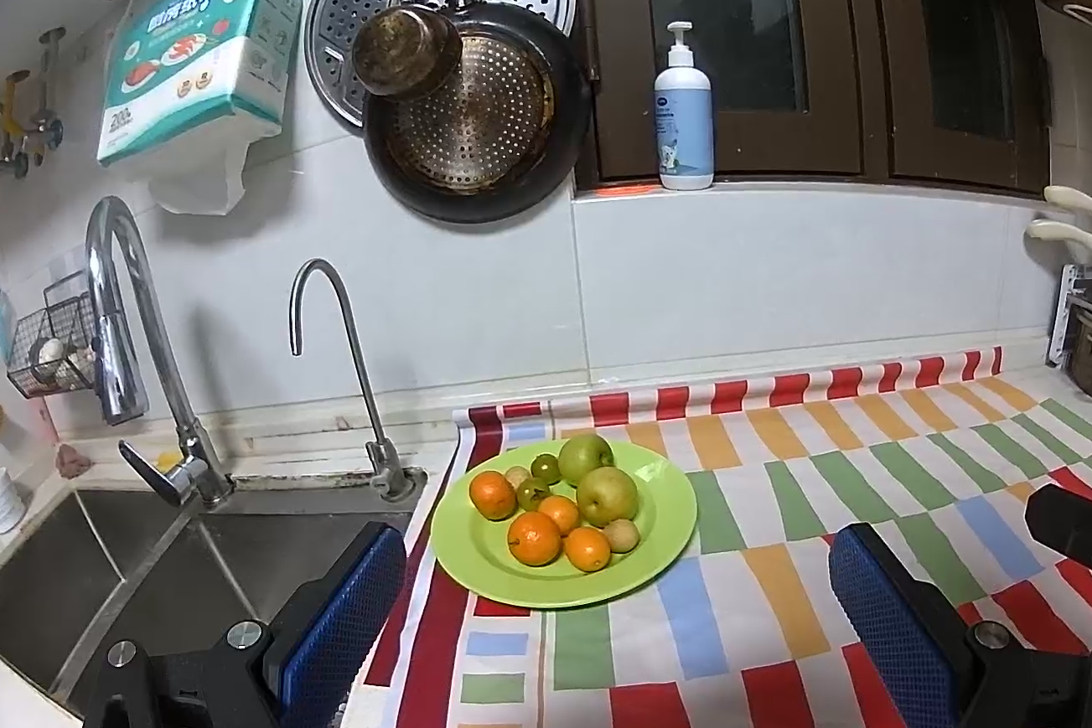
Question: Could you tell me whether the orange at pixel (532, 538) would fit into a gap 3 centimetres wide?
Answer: no

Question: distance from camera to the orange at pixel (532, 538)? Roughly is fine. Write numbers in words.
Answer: thirty-six centimetres

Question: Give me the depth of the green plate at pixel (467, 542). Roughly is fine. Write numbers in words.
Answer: thirty-nine centimetres

